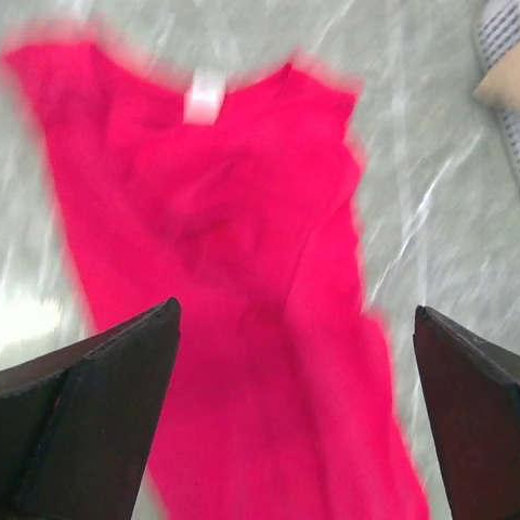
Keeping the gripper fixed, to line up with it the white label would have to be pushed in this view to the right.
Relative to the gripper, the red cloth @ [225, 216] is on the left.
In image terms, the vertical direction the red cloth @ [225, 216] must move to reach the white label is up.
